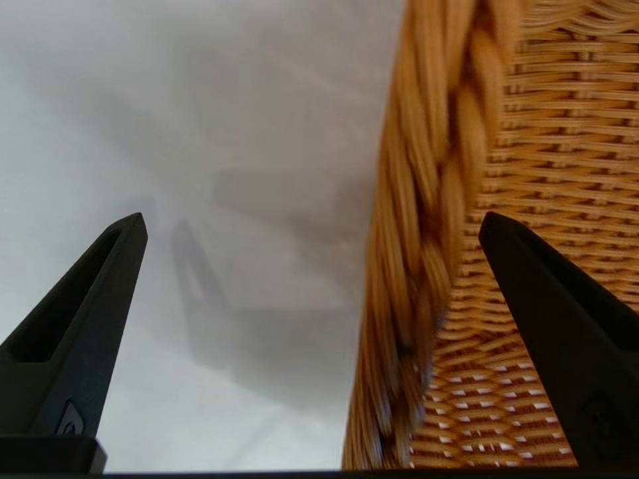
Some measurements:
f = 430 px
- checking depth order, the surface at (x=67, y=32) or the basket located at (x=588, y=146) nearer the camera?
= surface at (x=67, y=32)
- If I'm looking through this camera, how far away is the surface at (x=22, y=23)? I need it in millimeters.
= 112
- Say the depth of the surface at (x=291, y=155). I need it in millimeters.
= 150
